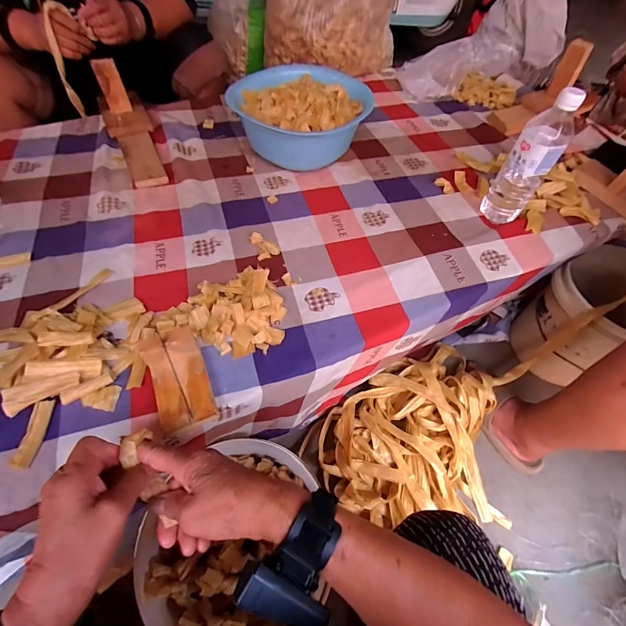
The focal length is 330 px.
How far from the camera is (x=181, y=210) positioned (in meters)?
0.596

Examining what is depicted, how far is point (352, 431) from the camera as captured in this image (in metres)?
0.689

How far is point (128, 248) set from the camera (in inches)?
21.34

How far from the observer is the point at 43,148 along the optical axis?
0.681 m

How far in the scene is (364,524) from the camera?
0.863 feet

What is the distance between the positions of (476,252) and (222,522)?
535 mm

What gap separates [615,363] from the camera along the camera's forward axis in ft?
1.531

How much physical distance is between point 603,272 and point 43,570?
3.477 feet

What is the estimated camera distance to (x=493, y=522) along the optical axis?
0.666m

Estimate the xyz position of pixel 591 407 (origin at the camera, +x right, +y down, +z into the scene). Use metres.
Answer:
(0.425, 0.144, 0.504)

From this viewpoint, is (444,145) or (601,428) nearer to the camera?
(601,428)

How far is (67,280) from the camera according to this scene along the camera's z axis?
0.502 m

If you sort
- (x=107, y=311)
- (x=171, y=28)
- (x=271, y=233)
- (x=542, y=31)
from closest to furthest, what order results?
(x=107, y=311) < (x=271, y=233) < (x=171, y=28) < (x=542, y=31)

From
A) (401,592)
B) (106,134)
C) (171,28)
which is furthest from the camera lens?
(171,28)

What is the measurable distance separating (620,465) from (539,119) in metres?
0.765

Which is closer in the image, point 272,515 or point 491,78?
point 272,515

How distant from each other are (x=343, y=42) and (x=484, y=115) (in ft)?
1.320

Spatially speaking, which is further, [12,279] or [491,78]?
[491,78]

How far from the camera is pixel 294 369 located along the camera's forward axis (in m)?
0.436

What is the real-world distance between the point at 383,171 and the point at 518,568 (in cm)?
82.2

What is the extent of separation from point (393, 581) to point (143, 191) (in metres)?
0.691

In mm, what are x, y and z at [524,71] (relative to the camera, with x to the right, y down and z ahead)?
(924, -1054, 1441)

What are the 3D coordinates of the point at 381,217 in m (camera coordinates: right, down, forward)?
(0.127, -0.177, 0.611)
